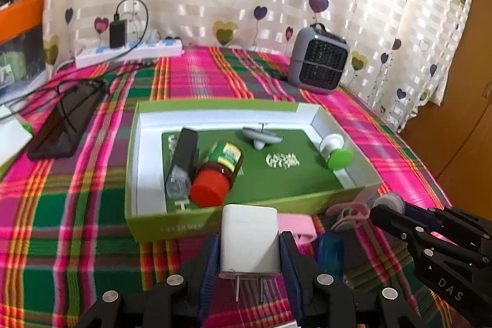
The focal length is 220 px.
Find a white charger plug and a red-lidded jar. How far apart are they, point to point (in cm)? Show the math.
White charger plug: at (249, 242), depth ≈ 11.0 cm
Red-lidded jar: at (217, 175), depth ≈ 16.3 cm
Offset in the image plane ≈ 4.3 cm
Depth offset = 16.3 − 11.0 = 5.3 cm
Straight-line distance = √(offset in the image plane² + depth offset²) = √(4.3² + 5.3²) = 6.8 cm
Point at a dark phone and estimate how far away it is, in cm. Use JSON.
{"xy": [63, 125], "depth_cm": 19.3}
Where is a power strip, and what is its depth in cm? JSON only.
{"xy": [127, 50], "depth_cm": 35.4}
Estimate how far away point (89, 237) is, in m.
0.134
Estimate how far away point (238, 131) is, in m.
0.254
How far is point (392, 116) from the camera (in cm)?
82.4
